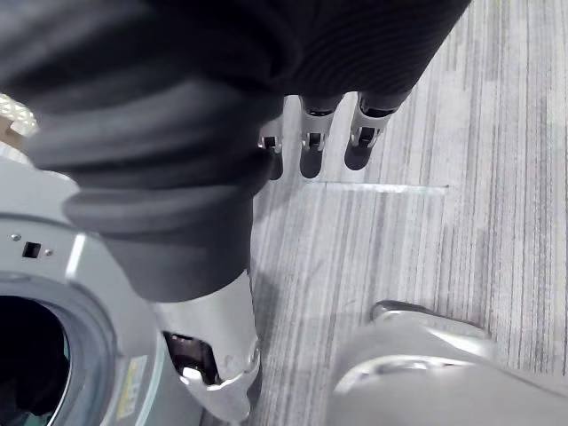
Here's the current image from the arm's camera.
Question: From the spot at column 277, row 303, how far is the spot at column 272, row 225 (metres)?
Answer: 0.190 metres

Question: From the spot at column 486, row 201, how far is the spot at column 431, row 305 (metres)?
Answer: 0.232 metres

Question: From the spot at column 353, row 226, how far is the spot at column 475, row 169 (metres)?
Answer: 0.266 metres

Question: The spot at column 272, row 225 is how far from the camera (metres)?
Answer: 0.687 metres

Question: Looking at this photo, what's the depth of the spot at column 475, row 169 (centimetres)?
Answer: 55.6 centimetres

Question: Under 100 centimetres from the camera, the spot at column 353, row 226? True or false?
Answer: True

